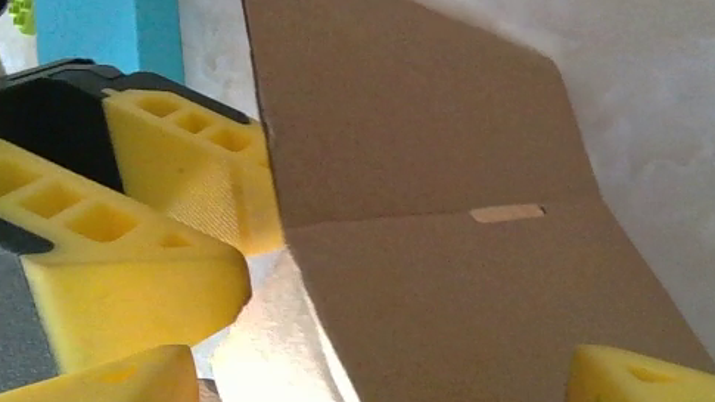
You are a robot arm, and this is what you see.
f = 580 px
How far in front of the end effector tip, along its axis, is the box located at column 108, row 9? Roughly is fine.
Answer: 0.30 m
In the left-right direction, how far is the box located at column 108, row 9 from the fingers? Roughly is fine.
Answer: 0.17 m to the left
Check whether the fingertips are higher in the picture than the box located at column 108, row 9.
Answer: no
